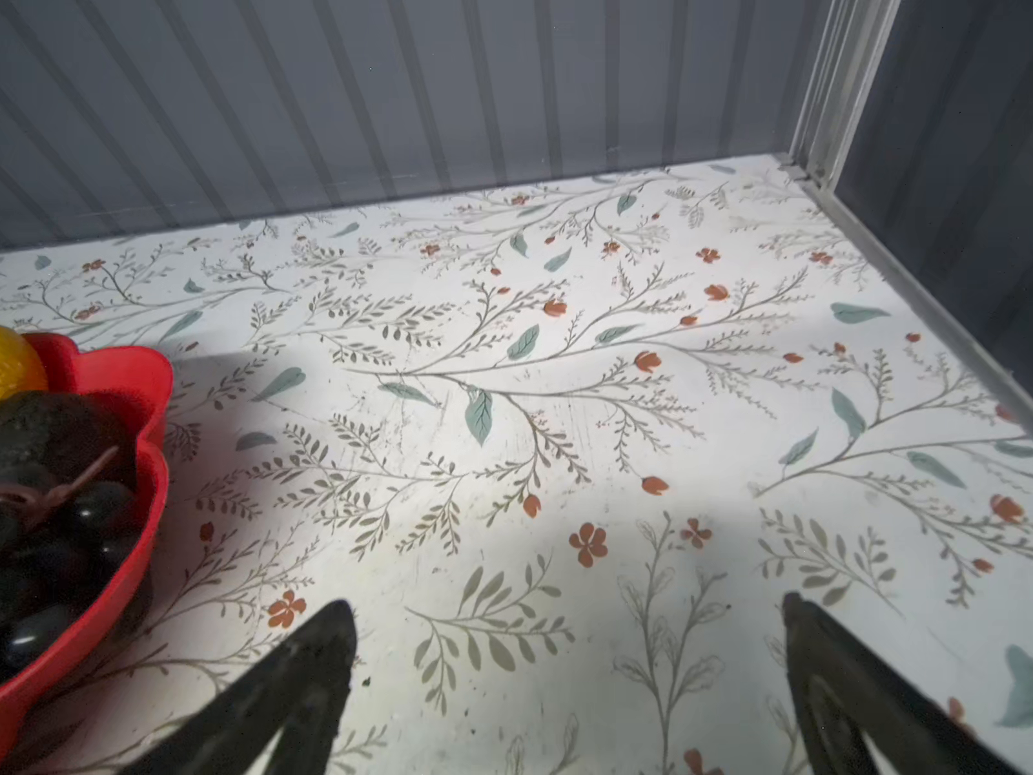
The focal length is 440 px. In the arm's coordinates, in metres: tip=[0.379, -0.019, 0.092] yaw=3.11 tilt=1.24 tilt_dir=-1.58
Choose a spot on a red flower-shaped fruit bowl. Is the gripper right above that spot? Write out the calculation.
Red flower-shaped fruit bowl: pixel (124, 378)
Where the gripper would land: (583, 702)
Offset right in the image ≈ -0.220 m
Offset up in the image ≈ 0.119 m
Image right, in the arm's axes = (cos(yaw), sin(yaw)) = (cos(3.11), sin(3.11)) = (-1.000, 0.032)
Image up, in the arm's axes = (-sin(yaw), cos(yaw)) = (-0.032, -1.000)
Move = offset right · image right + offset up · image up = -0.220 · (-1.000, 0.032) + 0.119 · (-0.032, -1.000) = (0.216, -0.126) m
Target = tip + move = (0.379, -0.019) + (0.216, -0.126) = (0.595, -0.145) m
Distance to move = √(0.216² + (-0.126)²) = 0.250 m
Lined up (within 0.02 m)? 0.250 ≥ 0.02, so no
